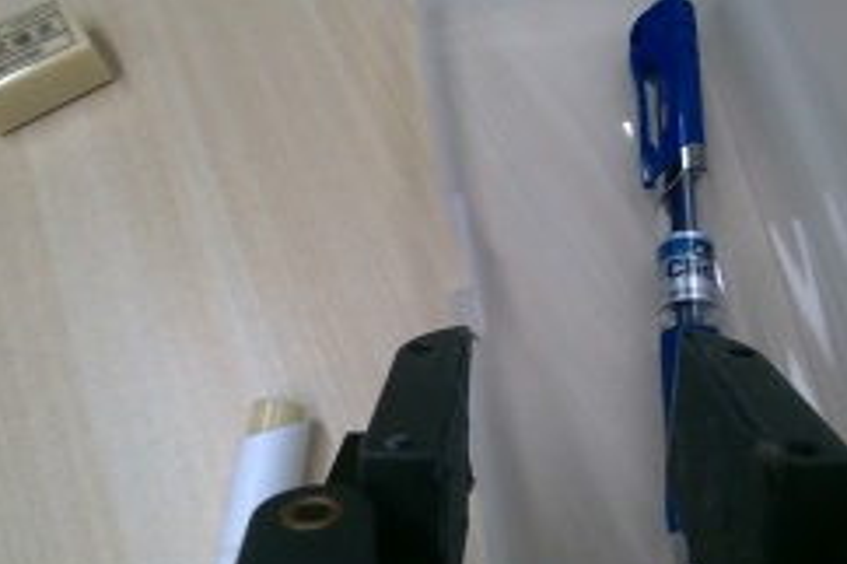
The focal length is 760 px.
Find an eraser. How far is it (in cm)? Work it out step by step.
Position in the image: (29, 64)
Endpoints: (5, 23), (49, 110)
Size in pixels = sqrt((49 - 5)^2 + (110 - 23)^2) = 97 px
Actual size: about 2.3 cm
Distance from the camera = focal length * actual size / size in pixels = 760 * 2.3 / 97 = 18.0 cm
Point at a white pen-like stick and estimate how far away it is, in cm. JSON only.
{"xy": [278, 436], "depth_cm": 14.2}
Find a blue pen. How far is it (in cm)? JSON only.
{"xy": [663, 29], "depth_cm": 17.8}
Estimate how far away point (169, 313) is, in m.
0.167
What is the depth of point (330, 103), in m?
0.188
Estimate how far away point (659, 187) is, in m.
0.165
